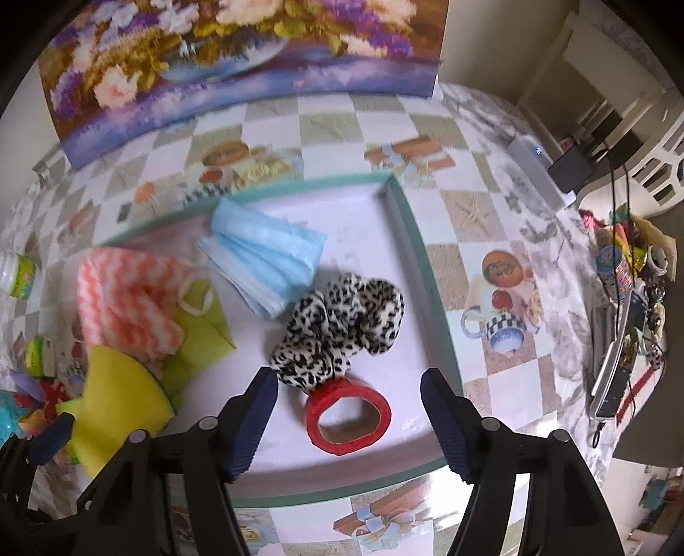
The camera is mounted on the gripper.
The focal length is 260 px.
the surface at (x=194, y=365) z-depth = 17.0 cm
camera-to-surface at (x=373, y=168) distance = 23.5 cm
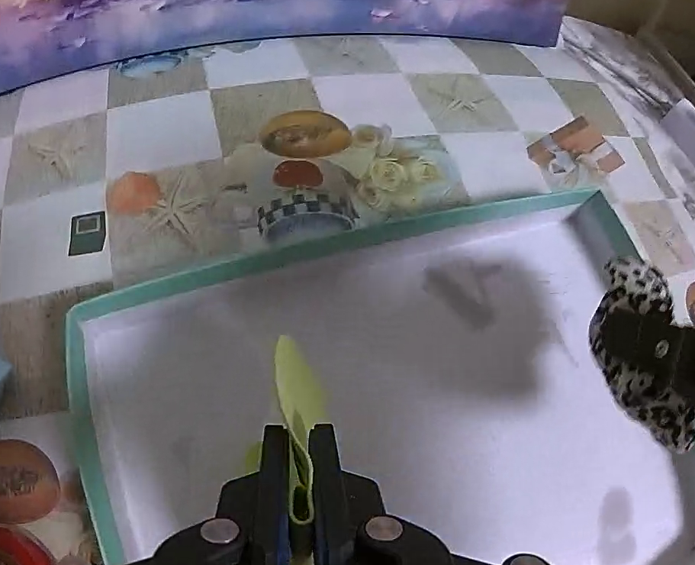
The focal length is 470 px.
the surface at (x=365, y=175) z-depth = 26.0 cm
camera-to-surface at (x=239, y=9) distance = 28.2 cm
